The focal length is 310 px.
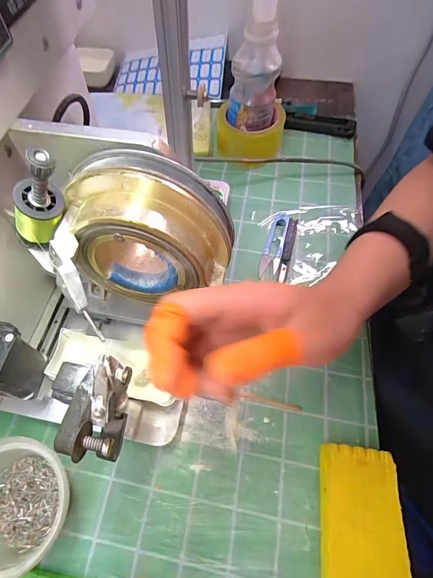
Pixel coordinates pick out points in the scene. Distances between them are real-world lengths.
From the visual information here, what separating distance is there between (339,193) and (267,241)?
140 millimetres

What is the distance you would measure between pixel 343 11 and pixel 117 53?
380 mm

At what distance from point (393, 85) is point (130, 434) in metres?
0.749

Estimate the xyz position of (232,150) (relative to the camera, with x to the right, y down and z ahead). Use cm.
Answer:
(2.0, -19.9, 48.2)

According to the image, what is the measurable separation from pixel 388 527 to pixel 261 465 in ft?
0.346

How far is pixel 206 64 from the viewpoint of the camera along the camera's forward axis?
570 millimetres

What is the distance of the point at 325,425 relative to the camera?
0.302m

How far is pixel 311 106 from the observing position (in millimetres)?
560

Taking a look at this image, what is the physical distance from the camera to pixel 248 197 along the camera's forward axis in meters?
0.460

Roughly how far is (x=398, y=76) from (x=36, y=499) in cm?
83.8

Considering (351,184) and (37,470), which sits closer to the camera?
(37,470)

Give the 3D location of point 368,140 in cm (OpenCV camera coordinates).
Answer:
(31.2, -30.3, 71.2)

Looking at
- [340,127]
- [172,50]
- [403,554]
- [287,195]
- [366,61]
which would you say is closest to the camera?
[403,554]

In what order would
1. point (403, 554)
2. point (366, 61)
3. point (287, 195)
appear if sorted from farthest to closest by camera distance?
point (366, 61) → point (287, 195) → point (403, 554)

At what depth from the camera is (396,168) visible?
0.669m

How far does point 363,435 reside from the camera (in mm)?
299

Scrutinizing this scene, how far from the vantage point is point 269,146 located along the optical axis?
476 mm

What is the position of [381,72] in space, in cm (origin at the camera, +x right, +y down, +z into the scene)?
(28.9, -37.8, 62.1)

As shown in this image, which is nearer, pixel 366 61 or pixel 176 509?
pixel 176 509

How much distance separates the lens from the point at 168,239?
0.182m

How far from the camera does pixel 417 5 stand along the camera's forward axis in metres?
0.541

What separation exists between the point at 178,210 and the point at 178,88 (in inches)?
7.69

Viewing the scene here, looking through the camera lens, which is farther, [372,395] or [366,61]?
[366,61]
